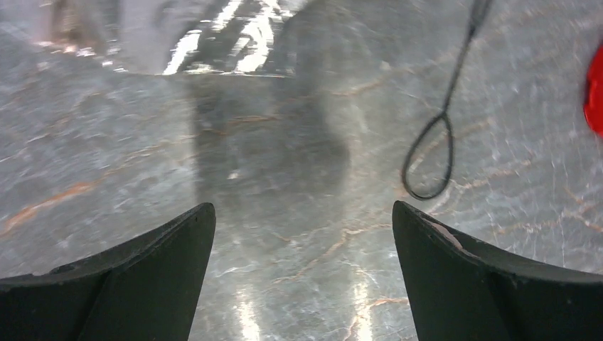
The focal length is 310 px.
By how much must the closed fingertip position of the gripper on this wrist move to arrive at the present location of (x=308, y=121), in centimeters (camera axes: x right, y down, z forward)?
(0.3, -4.7, 2.7)

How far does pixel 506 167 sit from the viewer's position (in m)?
0.20

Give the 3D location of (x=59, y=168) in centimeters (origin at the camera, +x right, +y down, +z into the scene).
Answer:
(-13.5, -0.2, 16.6)

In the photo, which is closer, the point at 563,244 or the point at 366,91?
the point at 366,91

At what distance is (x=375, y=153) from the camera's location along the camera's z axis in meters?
0.19

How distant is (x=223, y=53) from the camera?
0.16 m

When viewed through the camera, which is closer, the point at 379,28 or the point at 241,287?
the point at 379,28

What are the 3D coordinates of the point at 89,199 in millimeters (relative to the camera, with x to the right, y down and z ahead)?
(-124, 16, 174)

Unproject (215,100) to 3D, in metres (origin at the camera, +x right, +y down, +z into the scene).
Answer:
(-0.049, -0.038, 0.166)

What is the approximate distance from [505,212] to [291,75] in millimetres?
175

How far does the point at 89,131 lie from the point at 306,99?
117mm

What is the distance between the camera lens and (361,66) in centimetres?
17.0

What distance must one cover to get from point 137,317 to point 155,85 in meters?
0.12

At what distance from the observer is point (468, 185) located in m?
0.20

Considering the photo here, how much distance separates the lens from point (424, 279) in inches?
4.31

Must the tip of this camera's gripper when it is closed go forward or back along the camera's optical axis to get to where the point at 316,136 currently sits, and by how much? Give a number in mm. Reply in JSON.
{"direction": "forward", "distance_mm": 30}

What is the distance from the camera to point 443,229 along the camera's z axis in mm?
106

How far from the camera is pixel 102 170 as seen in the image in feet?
0.56

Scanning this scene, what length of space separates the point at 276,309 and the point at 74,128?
16.6 cm

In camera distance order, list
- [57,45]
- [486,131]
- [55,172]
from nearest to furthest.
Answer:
[57,45] < [55,172] < [486,131]

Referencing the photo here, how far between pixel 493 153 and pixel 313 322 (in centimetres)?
17.0

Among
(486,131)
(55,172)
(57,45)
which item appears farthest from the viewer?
(486,131)

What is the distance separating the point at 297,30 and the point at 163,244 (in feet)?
0.40

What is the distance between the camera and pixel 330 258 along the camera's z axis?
8.16 inches

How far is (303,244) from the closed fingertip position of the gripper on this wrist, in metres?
0.06

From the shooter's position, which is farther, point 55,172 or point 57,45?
point 55,172

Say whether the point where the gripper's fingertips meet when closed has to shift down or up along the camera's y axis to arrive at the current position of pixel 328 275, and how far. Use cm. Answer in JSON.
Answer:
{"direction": "down", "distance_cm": 5.3}
